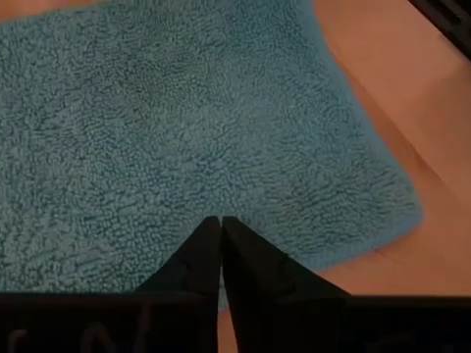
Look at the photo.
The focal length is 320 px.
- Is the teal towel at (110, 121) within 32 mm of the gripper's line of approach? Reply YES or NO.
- NO.
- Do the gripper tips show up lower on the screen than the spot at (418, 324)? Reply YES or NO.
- NO.
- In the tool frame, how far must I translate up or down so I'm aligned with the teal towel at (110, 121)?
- The gripper should go 3.2 cm up.
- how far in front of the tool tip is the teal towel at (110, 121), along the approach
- 4.4 cm more.
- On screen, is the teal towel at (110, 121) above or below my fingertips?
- In the photo, the teal towel at (110, 121) is above the fingertips.
